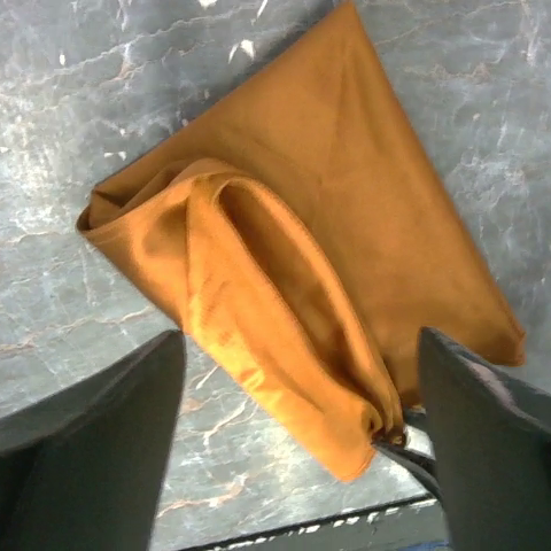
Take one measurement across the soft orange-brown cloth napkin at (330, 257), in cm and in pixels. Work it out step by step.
Physical span ≈ 15.0 cm
Endpoints: (206, 350), (437, 178)
Span in pixels = √((437 − 206)² + (350 − 178)²) = 288 px
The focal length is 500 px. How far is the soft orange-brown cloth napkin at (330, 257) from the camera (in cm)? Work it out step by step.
Distance from the camera = focal length × physical span ÷ span in pixels = 500 × 15.0 ÷ 288 = 26.0 cm
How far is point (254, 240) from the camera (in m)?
0.244
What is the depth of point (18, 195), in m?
0.216
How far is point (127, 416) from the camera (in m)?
0.101
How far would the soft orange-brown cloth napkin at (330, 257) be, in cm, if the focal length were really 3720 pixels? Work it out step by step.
Distance from the camera = focal length × physical span ÷ span in pixels = 3720 × 15.0 ÷ 288 = 193.8 cm
